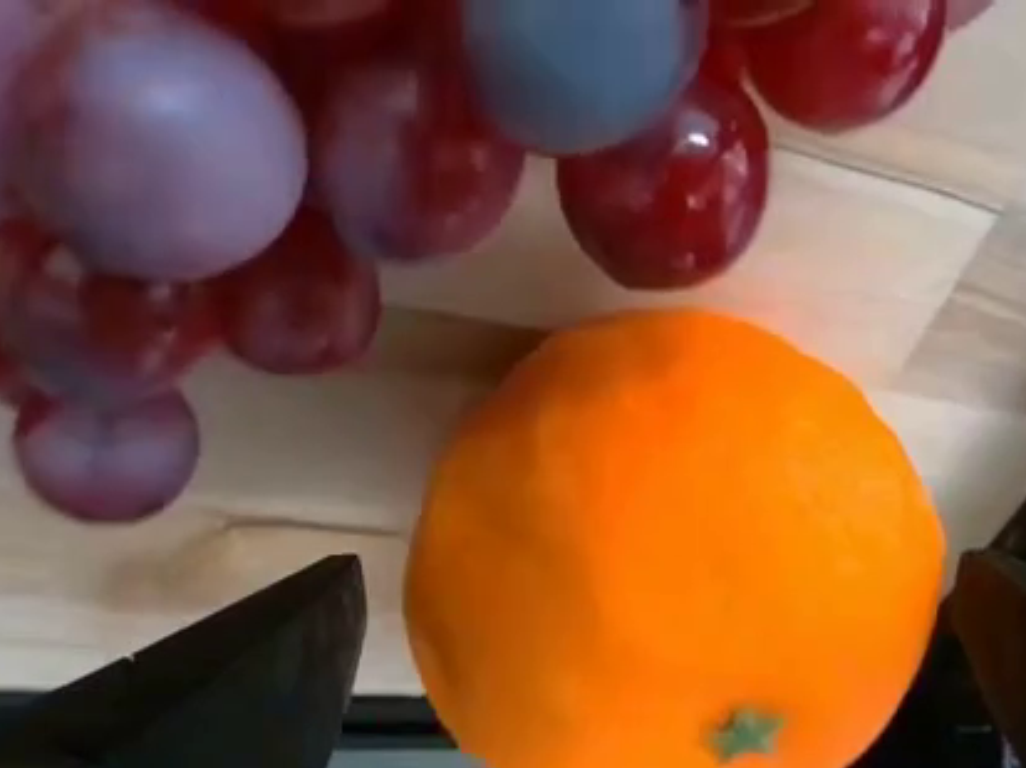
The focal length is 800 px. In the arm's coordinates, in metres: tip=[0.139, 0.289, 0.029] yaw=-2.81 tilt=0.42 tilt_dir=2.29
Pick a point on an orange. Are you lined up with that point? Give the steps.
Orange: at (672, 558)
Going straight down, the gripper lands at: (673, 579)
Gap right in the image ≈ -0.003 m
Gap up in the image ≈ 0.014 m
Image right, in the arm's axes = (cos(yaw), sin(yaw)) = (cos(-2.81), sin(-2.81)) = (-0.946, -0.326)
Image up, in the arm's axes = (-sin(yaw), cos(yaw)) = (0.326, -0.946)
Move = gap right × image right + gap up × image up = -0.003 × (-0.946, -0.326) + 0.014 × (0.326, -0.946) = (0.007, -0.012) m
Target = tip + move = (0.139, 0.289) + (0.007, -0.012) = (0.146, 0.277) m
Distance to move = √(0.007² + (-0.012)²) = 0.014 m
Lined up (within 0.02 m)? 0.014 < 0.02, so yes
